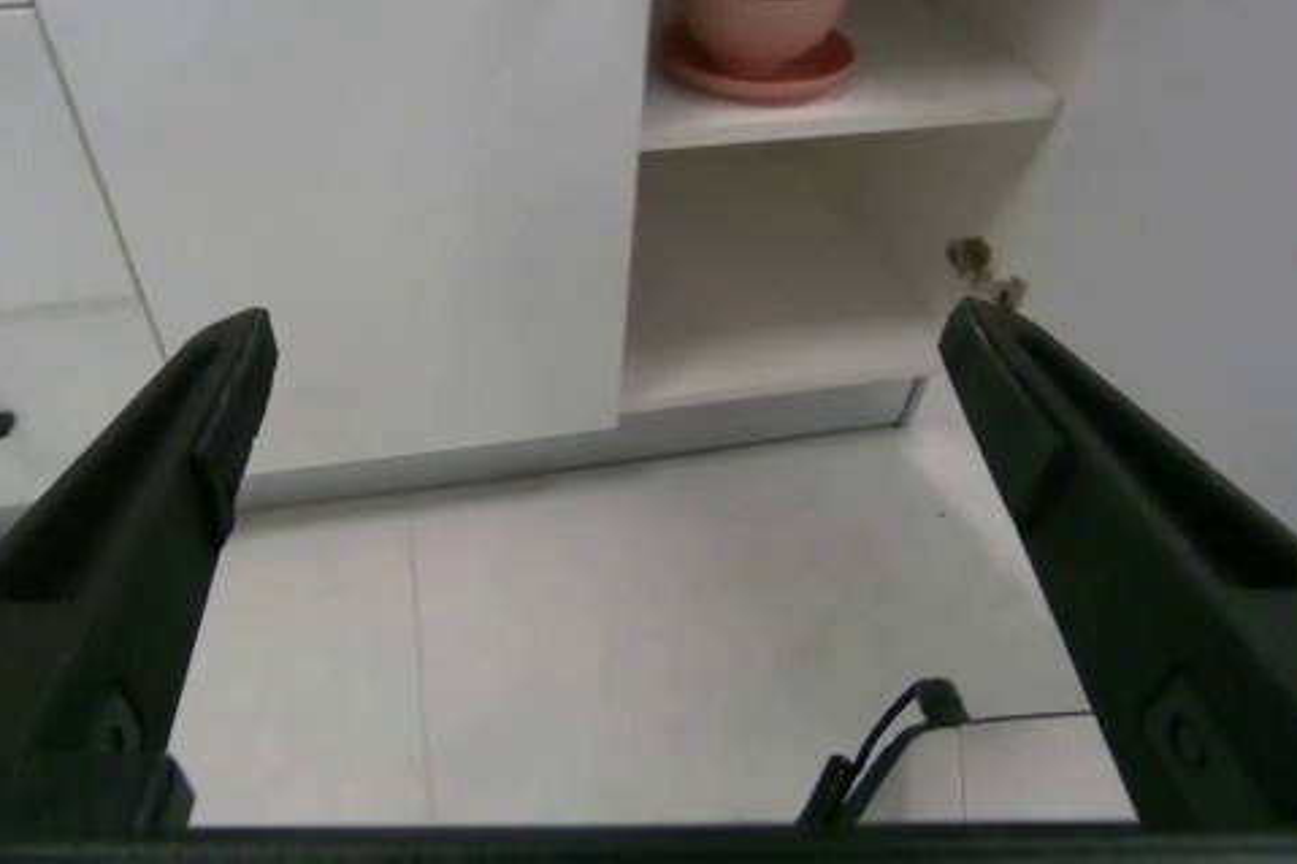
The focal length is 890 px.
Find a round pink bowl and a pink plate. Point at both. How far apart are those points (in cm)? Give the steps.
Round pink bowl: pixel (751, 33), depth: about 71.8 cm
Pink plate: pixel (816, 74), depth: about 73.7 cm
Difference across the image: about 6.4 cm
Depth difference = 73.7 - 71.8 = 1.9 cm
Total distance = sqrt(difference across the image^2 + depth difference^2) = sqrt(6.4^2 + 1.9^2) = 6.7 cm
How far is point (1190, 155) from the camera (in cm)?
64.5
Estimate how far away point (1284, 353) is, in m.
0.609
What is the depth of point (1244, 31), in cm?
59.2
